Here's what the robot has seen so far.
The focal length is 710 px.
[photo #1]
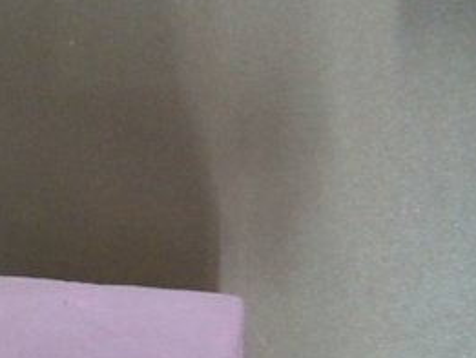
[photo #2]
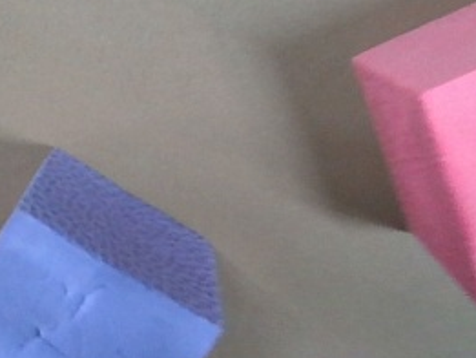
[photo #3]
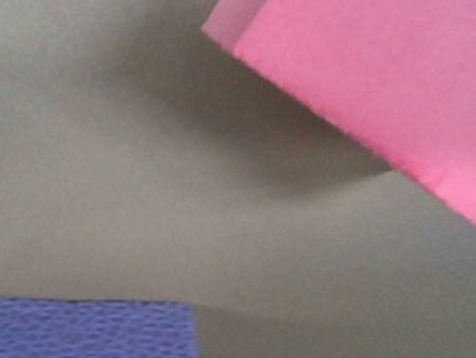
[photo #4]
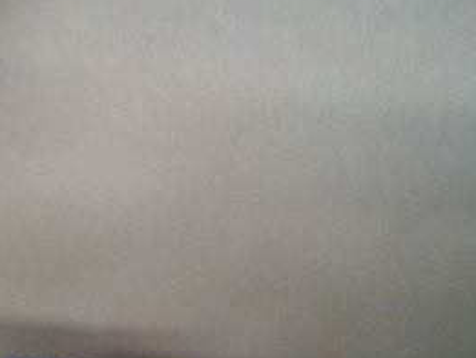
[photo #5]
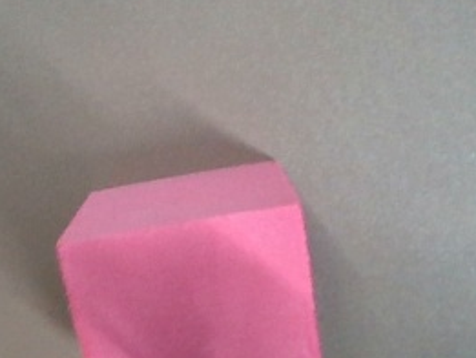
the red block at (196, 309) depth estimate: 170 millimetres.
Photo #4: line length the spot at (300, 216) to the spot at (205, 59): 55 millimetres.
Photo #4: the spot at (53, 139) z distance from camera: 200 millimetres.
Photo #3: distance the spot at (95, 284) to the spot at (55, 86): 52 millimetres.
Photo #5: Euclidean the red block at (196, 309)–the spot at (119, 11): 96 millimetres.
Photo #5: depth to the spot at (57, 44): 214 millimetres.
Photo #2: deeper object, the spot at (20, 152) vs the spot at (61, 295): The spot at (20, 152).
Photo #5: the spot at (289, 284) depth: 169 millimetres.
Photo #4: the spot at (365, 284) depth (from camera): 226 millimetres.
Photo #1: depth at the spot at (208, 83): 183 millimetres.
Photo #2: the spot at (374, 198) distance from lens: 231 millimetres.
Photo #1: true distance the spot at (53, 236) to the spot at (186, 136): 48 millimetres.
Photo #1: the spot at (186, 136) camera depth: 187 millimetres.
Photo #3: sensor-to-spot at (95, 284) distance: 182 millimetres.
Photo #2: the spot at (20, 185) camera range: 218 millimetres.
